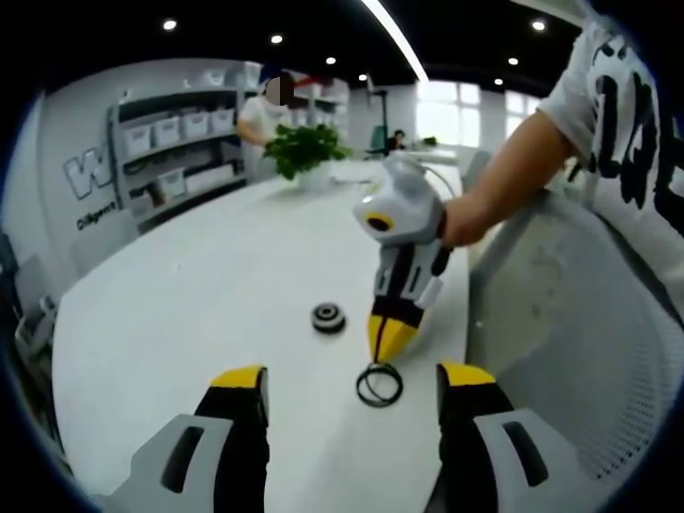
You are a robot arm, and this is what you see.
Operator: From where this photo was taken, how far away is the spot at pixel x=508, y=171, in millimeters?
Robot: 198 mm
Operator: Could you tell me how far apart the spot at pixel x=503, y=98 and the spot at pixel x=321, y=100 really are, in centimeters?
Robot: 396.8 cm
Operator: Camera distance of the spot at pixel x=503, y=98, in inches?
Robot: 123.4 in
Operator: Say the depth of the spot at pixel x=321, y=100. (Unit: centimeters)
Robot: 323.2 cm
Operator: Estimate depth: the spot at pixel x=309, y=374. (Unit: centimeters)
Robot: 21.9 cm
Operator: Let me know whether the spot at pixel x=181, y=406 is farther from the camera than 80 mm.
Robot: yes
